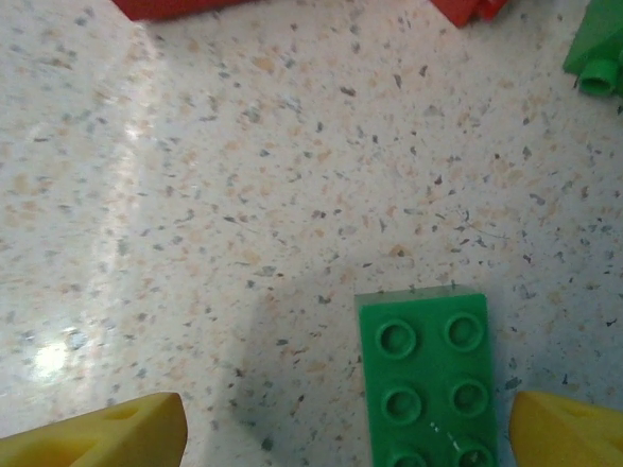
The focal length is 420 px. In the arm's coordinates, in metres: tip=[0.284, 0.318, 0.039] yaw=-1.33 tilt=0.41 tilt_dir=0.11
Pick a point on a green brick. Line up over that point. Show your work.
Green brick: at (430, 403)
Going straight down, the gripper lands at: (341, 373)
Offset right in the picture ≈ 0.021 m
Offset up in the picture ≈ -0.002 m
Picture right, in the arm's axes = (cos(yaw), sin(yaw)) = (cos(-1.33), sin(-1.33)) = (0.238, -0.971)
Picture up, in the arm's axes = (-sin(yaw), cos(yaw)) = (0.971, 0.238)
Move = offset right * picture right + offset up * picture up = 0.021 * (0.238, -0.971) + (-0.002) * (0.971, 0.238) = (0.003, -0.021) m
Goal = tip + move = (0.284, 0.318) + (0.003, -0.021) = (0.287, 0.297) m
Length of the move = sqrt(0.003^2 + (-0.021)^2) = 0.021 m
Lined up before the move (within 0.02 m)? 0.021 >= 0.02, so no
